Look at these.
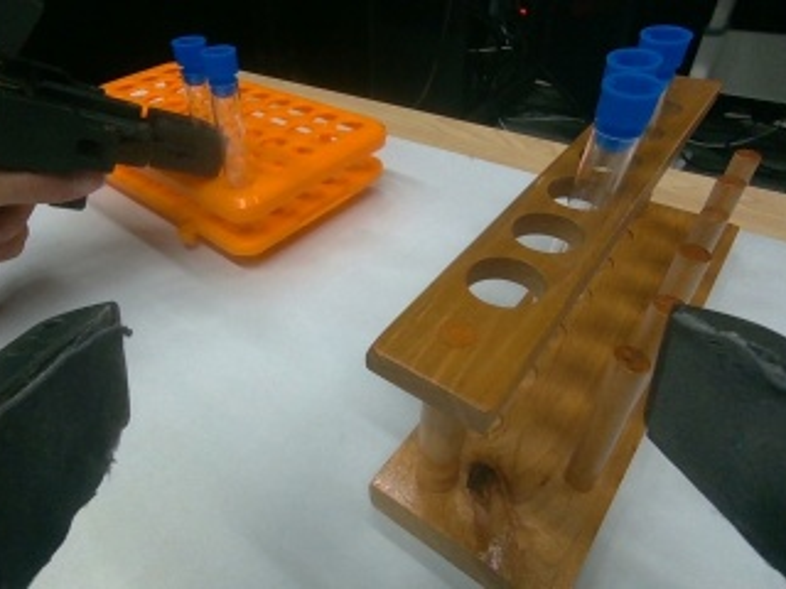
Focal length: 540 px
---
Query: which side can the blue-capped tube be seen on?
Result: left
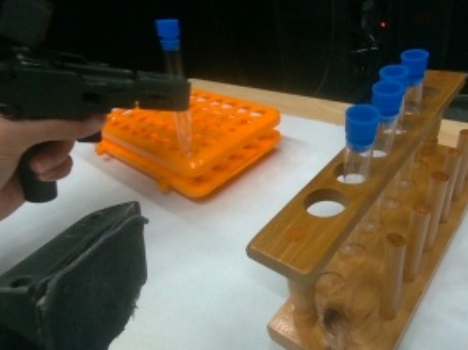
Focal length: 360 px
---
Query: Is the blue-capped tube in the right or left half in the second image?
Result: right
